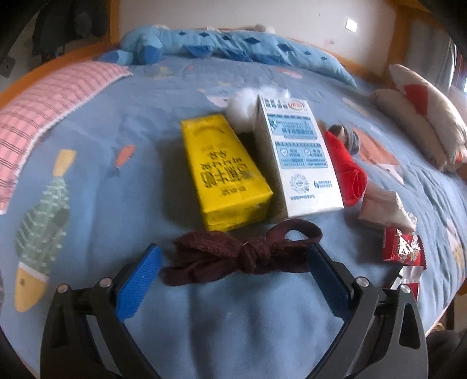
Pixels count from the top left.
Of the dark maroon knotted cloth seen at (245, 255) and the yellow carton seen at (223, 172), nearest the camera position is the dark maroon knotted cloth.
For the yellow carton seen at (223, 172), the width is 1.9 in.
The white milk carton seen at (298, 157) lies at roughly 5.0 in from the camera.
